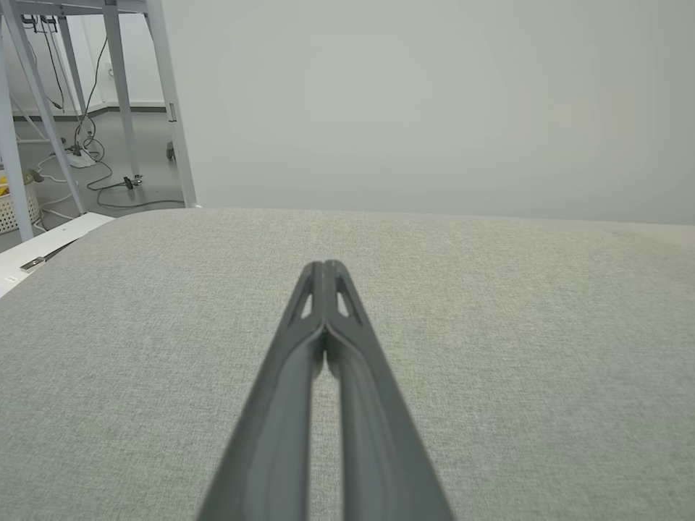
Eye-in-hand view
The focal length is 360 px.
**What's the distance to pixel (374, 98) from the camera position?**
609 mm

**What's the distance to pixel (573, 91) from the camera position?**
594 mm

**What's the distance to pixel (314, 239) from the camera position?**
398 mm

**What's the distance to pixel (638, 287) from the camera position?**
351 mm

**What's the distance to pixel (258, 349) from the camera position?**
262 mm

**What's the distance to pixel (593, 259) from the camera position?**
393 mm

